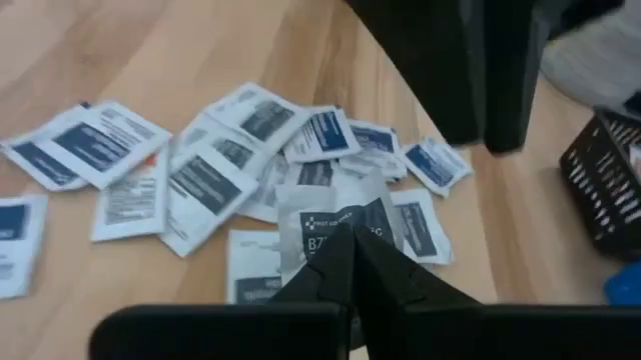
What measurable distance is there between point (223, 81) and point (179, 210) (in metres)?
0.11

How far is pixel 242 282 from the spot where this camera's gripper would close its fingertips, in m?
0.08

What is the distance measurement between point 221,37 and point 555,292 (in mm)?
303

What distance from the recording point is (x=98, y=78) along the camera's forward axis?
0.687 ft

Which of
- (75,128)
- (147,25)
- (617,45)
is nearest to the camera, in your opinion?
(75,128)

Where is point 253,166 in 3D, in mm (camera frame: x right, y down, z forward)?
(-41, -9, 197)

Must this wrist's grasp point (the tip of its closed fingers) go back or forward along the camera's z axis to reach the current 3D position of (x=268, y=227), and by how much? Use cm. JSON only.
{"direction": "forward", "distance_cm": 7.0}

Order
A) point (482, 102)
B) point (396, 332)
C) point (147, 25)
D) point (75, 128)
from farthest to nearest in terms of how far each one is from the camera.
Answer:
point (147, 25) > point (75, 128) > point (482, 102) > point (396, 332)

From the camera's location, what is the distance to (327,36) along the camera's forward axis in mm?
304

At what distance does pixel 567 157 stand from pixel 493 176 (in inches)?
2.96

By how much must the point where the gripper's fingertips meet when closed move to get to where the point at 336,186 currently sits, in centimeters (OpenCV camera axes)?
(-0.1, -1.5, 9.3)

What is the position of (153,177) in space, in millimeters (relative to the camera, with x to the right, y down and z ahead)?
(-91, -2, 177)

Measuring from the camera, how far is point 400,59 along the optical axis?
0.11 m

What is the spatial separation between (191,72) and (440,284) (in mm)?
228

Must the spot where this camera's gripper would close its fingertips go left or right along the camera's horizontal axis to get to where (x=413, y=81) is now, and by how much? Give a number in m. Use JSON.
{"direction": "right", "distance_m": 0.019}

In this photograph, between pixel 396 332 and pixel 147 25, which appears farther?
pixel 147 25

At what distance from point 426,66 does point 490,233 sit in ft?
0.53

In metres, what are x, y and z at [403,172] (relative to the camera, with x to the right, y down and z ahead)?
(0.057, -0.006, 0.225)

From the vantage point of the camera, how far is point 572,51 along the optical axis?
1.123 feet

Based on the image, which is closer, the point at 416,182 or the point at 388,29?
the point at 388,29

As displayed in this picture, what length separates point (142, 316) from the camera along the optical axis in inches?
1.37

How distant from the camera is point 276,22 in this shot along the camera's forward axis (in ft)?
0.97

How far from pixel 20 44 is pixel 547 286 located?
373mm

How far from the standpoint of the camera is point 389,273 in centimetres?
7.1

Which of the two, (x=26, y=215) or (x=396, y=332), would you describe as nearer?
(x=396, y=332)

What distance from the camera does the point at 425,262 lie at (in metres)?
0.19

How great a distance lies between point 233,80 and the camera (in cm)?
24.0
